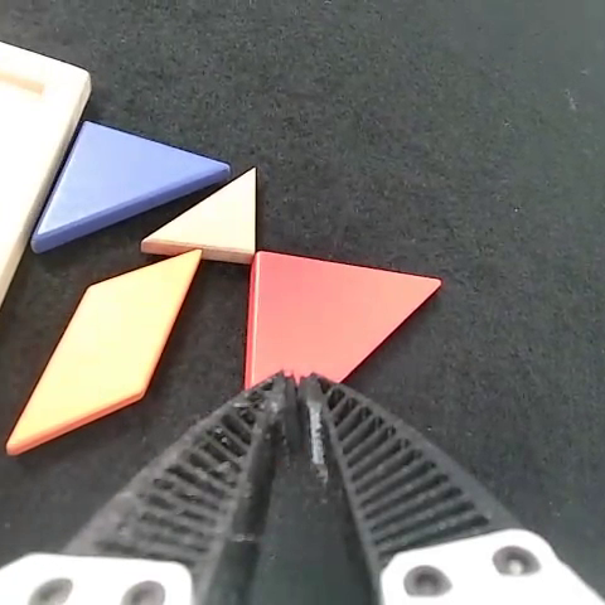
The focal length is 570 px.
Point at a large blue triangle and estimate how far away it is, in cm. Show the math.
Position in the image: (117, 183)
Opposite edges: (97, 123), (133, 216)
Apparent span = sqrt((133 - 97)**2 + (216 - 123)**2) = 100 px
Actual span ~ 3.2 cm
Distance = focal length * actual span / apparent span = 570 * 3.2 / 100 = 18.2 cm
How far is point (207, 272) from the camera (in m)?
0.179
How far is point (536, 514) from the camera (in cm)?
18.4
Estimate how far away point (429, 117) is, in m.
0.238
